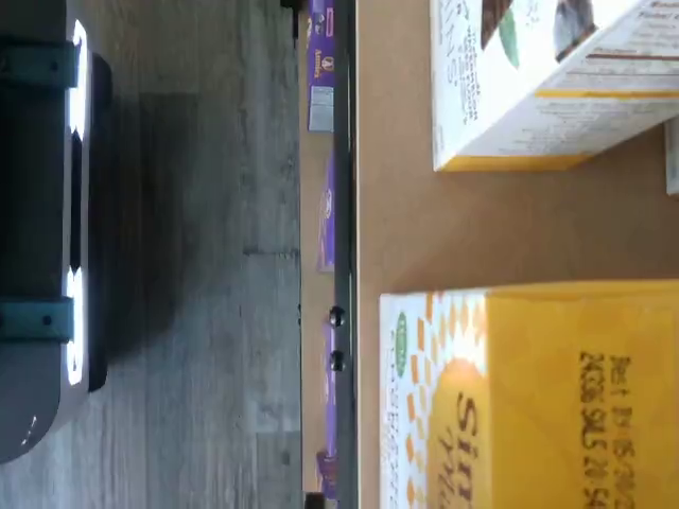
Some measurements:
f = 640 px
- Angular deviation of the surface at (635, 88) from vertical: 0°
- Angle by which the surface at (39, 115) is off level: 2°
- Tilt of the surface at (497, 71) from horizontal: 90°
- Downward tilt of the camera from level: 84°
